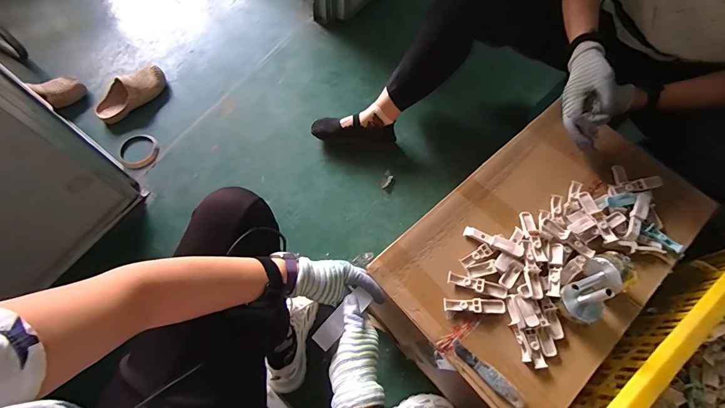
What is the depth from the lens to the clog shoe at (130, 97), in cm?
110.4
